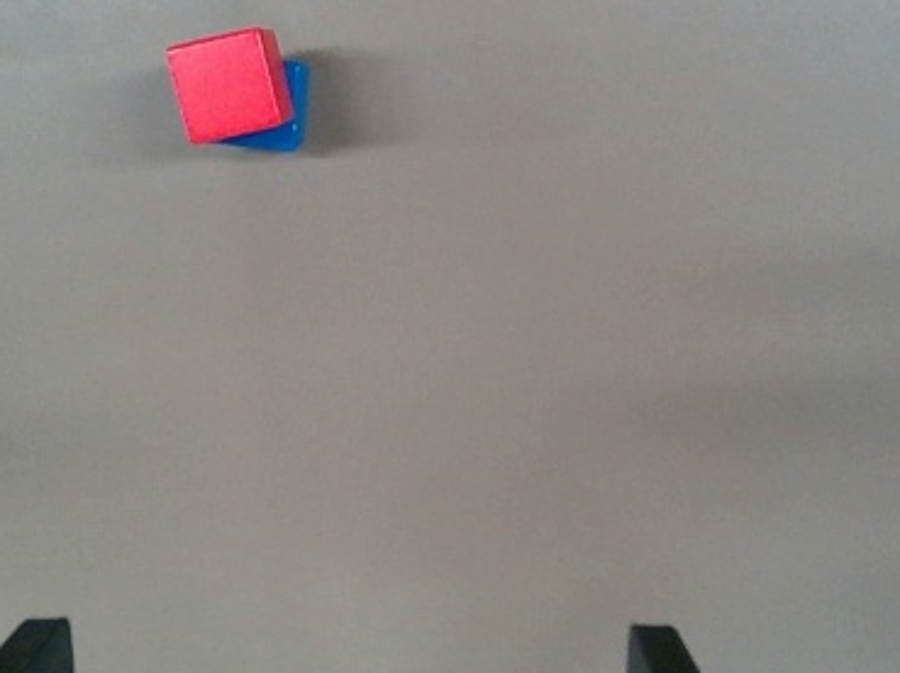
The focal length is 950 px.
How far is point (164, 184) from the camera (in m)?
0.58
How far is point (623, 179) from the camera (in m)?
0.57
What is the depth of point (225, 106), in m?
0.48
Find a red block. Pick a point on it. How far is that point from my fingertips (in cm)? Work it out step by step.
Where the fingertips would meet: at (361, 649), depth ≈ 16.4 cm
Red block: at (228, 86), depth ≈ 47.6 cm
Ahead = object depth − fingertip depth = 47.6 − 16.4 = 31.2 cm
Right of the fingertips ≈ -8.8 cm
Down from the fingertips ≈ -17.1 cm
Straight-line distance = √(ahead² + right² + down²) = √(31.2² + (-8.8)² + (-17.1)²) = 36.7 cm
